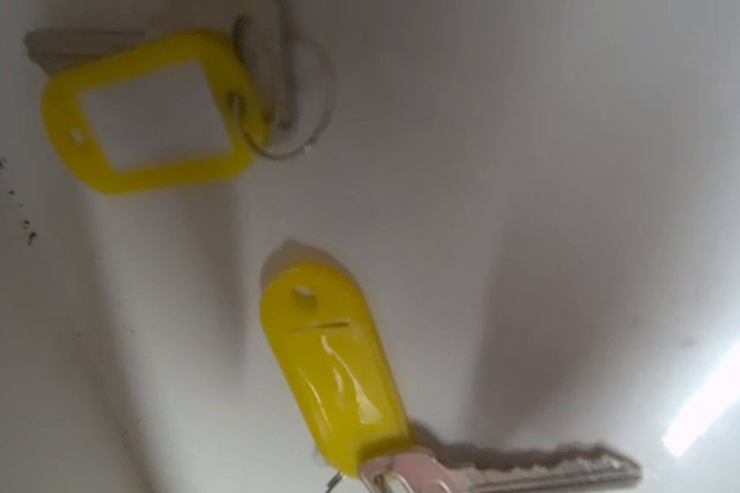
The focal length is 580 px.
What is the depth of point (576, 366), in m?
0.096
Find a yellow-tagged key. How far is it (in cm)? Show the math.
Position in the image: (313, 307)
Edge pixels: (292, 266), (377, 455)
Size in pixels = √((377 − 292)² + (455 − 266)²) = 207 px
Real size ≈ 4.2 cm
Distance from the camera = focal length × real size / size in pixels = 580 × 4.2 / 207 = 11.8 cm
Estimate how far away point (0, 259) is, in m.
0.122
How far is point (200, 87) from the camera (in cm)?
9.1
